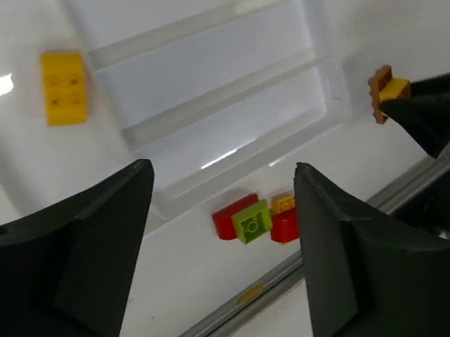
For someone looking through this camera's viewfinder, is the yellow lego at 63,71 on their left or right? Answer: left
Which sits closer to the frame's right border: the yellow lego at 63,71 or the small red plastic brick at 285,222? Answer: the small red plastic brick
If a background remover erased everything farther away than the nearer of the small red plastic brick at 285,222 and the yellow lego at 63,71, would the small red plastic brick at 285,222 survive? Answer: no
